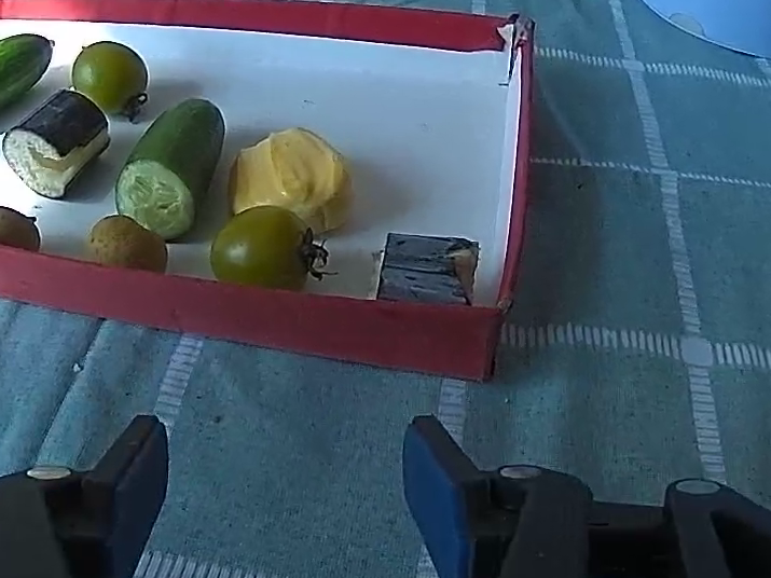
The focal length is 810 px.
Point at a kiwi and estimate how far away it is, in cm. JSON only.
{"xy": [122, 241], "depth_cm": 28.0}
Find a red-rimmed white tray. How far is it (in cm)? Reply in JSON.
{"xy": [422, 99], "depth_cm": 37.4}
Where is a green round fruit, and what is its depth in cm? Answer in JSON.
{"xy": [110, 76], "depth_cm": 36.1}
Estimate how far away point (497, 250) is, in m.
0.297
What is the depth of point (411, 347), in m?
0.252
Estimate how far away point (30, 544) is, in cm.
7.7
